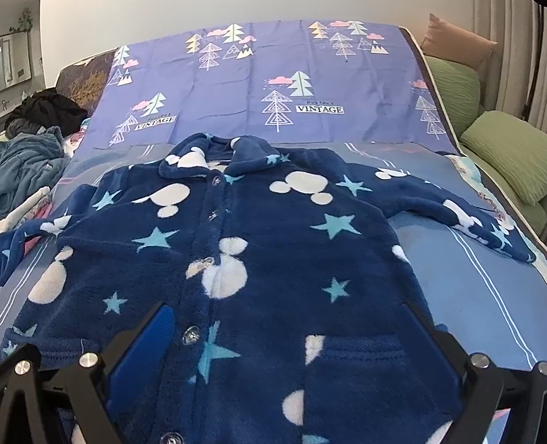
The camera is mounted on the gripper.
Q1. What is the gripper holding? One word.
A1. Nothing

Q2. From the camera's viewpoint, is pixel (440, 62) closer in than the bed located at (504, 299)?
A2. no

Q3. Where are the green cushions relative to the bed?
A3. The green cushions are next to the bed, on its right side.

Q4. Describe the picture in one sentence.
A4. A fuzzy navy top with stars and white mouse-head shapes is spread out on a bed, with two gripper jaws in the foreground and green cushions at the right.

Q5. Can you estimate how far the jacket located at (265, 263) is from the bed located at (504, 299)?
A5. 28.7 cm

